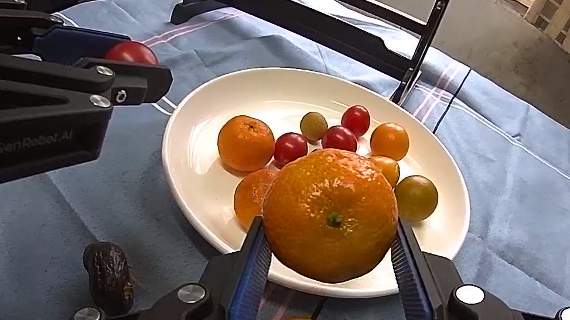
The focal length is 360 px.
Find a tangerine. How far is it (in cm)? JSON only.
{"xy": [331, 207], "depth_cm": 10.0}
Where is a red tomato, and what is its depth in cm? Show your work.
Position in the image: (292, 144)
Edges: (273, 155), (305, 138)
Apparent size = √((305 − 273)² + (155 − 138)²) = 36 px
Physical size ≈ 2.9 cm
Distance from the camera = focal length × physical size / apparent size = 360 × 2.9 / 36 = 29.0 cm
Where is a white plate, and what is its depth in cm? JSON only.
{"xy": [279, 97], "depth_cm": 36.3}
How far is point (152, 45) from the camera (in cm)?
39.9
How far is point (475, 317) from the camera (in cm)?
6.6
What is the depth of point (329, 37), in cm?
47.4
